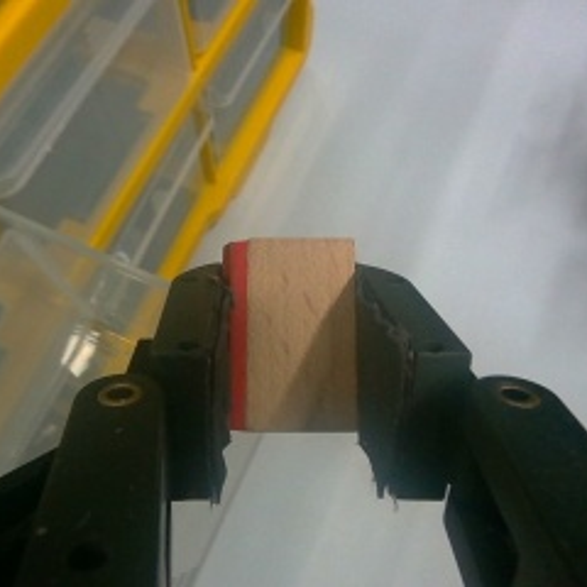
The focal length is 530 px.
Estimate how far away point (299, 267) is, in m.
0.089
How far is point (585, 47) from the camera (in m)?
0.387
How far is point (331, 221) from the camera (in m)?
0.347
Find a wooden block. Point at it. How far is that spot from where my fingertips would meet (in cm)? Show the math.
Where the fingertips would meet: at (282, 329), depth ≈ 11.4 cm
Wooden block: at (289, 275), depth ≈ 8.9 cm
Ahead = object depth − fingertip depth = 8.9 − 11.4 = -2.5 cm
Right of the fingertips ≈ -0.1 cm
Down from the fingertips ≈ -1.1 cm
Distance = √(ahead² + right² + down²) = √((-2.5)² + (-0.1)² + (-1.1)²) = 2.7 cm
